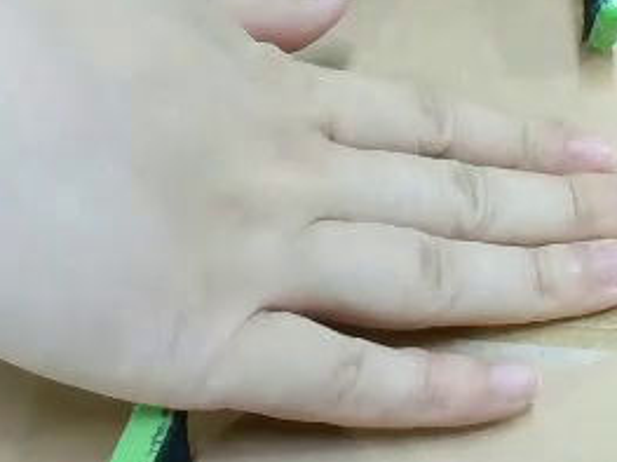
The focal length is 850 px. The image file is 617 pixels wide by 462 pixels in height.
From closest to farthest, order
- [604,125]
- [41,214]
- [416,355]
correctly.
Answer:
[41,214], [416,355], [604,125]

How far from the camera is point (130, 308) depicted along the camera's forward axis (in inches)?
4.80

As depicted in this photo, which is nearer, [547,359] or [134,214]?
[134,214]

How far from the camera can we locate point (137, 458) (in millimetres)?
124

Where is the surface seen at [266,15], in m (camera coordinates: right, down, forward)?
(-0.009, -0.046, 0.178)

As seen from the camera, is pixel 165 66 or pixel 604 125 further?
pixel 604 125

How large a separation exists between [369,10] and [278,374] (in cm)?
12.5

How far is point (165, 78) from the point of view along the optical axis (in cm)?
12.8

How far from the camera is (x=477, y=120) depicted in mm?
167

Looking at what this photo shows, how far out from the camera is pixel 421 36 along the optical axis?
0.22 meters

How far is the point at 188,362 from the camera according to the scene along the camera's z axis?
0.13m

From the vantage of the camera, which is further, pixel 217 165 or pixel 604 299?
pixel 604 299

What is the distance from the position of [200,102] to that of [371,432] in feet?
0.21

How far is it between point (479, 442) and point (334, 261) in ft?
0.14

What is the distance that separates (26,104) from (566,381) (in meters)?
0.11

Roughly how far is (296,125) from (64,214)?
4.4cm

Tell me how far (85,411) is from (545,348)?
9.1 cm

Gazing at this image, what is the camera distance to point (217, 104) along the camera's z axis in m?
0.13

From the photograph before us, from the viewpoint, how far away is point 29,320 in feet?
0.39

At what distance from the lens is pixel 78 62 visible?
0.396 feet

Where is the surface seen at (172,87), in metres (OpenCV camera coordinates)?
(-0.021, -0.022, 0.128)

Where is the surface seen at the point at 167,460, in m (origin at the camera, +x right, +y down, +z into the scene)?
(-0.022, 0.035, 0.127)

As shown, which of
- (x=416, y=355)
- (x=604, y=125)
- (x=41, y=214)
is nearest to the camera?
(x=41, y=214)
